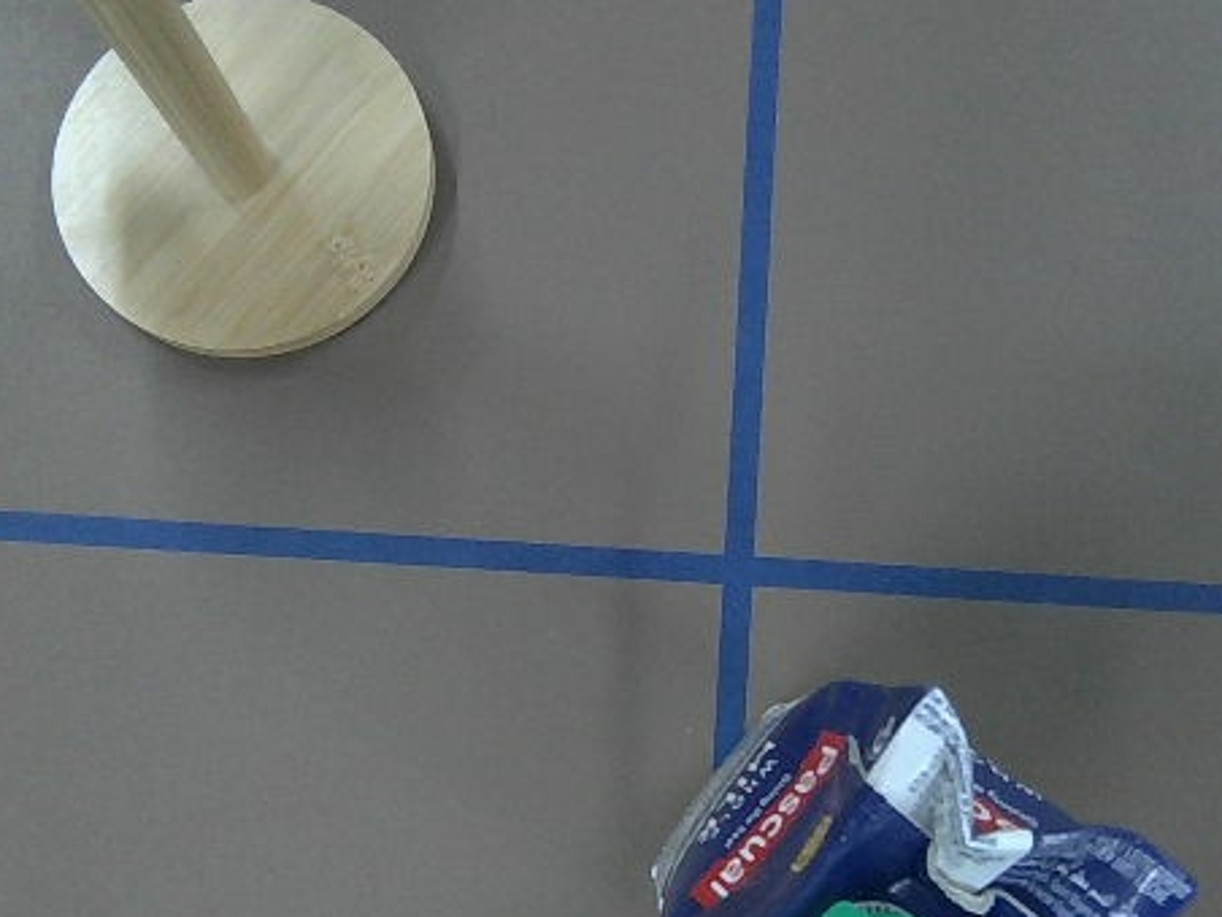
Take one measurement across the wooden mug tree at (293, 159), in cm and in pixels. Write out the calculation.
Actual size ≈ 12.5 cm
Opposite edges: (55, 153), (434, 163)
Apparent size = √((434 − 55)² + (163 − 153)²) = 379 px
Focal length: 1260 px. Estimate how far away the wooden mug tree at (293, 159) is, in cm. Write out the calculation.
Depth = focal length × actual size / apparent size = 1260 × 12.5 / 379 = 41.6 cm
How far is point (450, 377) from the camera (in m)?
0.421
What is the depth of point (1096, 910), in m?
0.210
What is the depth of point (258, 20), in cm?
42.0
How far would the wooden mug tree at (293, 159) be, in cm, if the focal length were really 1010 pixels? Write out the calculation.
Depth = focal length × actual size / apparent size = 1010 × 12.5 / 379 = 33.3 cm
